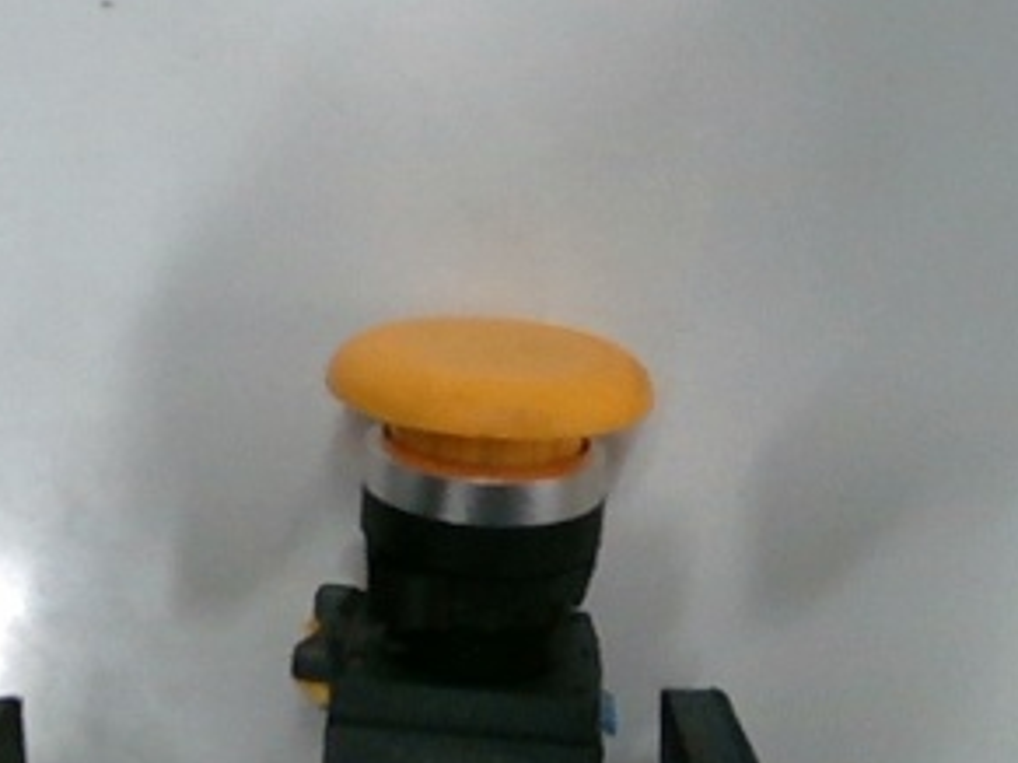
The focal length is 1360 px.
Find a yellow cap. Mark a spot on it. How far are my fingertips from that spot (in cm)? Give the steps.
Where the fingertips would meet: pixel (342, 740), depth ≈ 16.4 cm
Yellow cap: pixel (474, 397), depth ≈ 16.8 cm
Forward = object depth - fingertip depth = 16.8 - 16.4 = 0.4 cm
Right of the fingertips ≈ 1.6 cm
Down from the fingertips ≈ -4.1 cm
Total distance = √(forward² + right² + down²) = √(0.4² + 1.6² + (-4.1)²) = 4.4 cm
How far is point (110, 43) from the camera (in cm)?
18.9
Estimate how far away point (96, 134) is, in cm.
19.1
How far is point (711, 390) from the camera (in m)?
0.190
